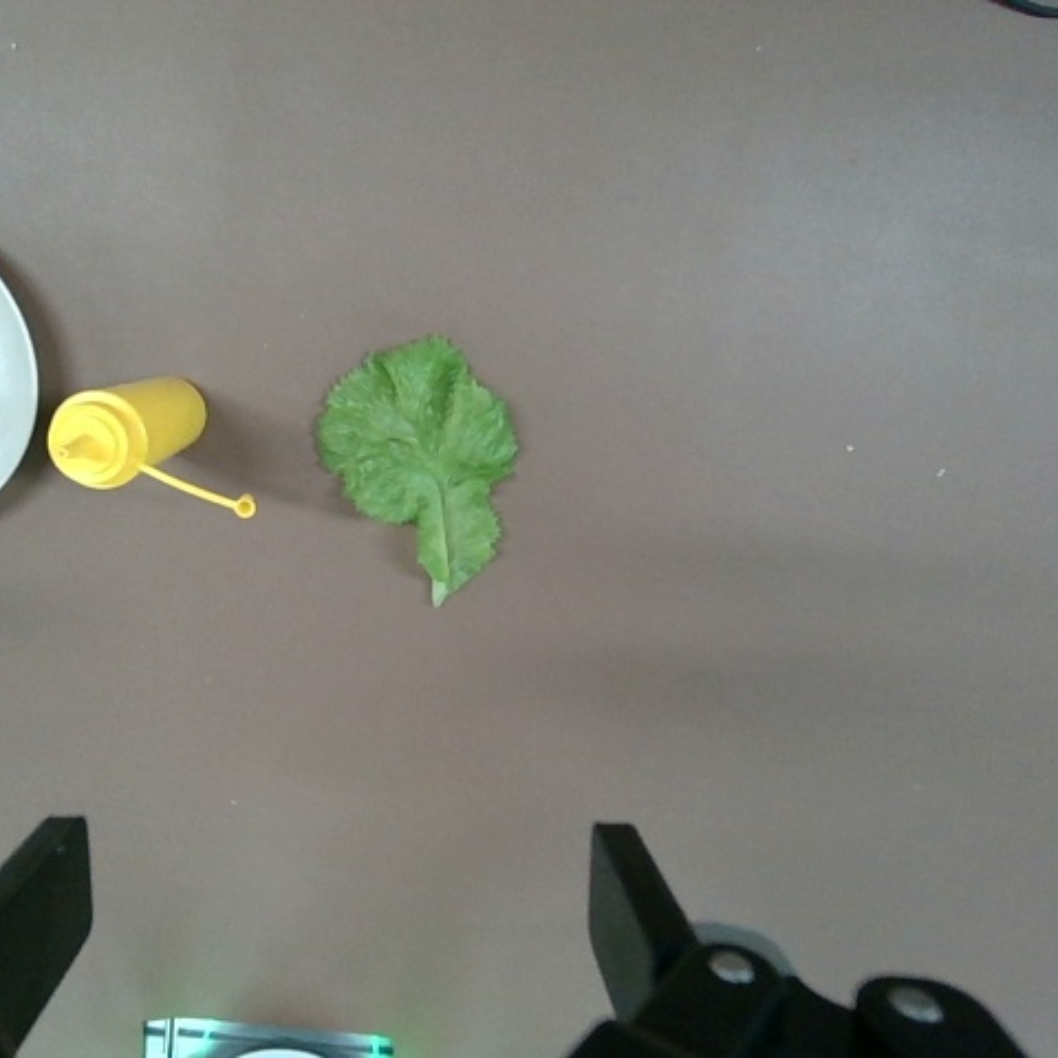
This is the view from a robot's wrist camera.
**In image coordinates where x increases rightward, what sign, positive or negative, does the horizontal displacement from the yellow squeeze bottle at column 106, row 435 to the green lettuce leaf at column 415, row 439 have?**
Positive

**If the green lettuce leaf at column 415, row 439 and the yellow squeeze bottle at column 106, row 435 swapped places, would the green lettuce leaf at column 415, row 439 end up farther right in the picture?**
No

